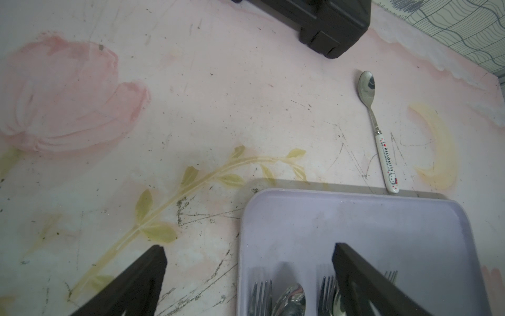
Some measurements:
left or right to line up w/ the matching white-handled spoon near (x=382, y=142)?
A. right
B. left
A
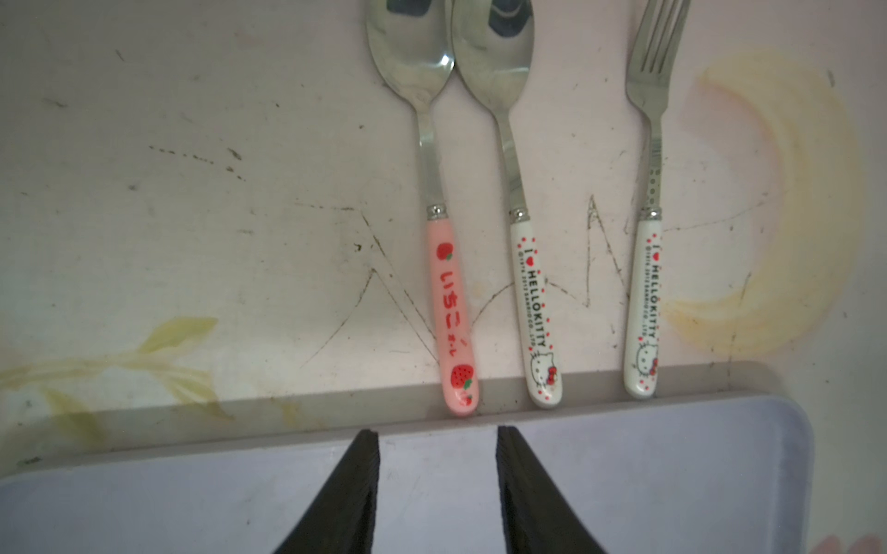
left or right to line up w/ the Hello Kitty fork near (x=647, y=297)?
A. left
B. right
B
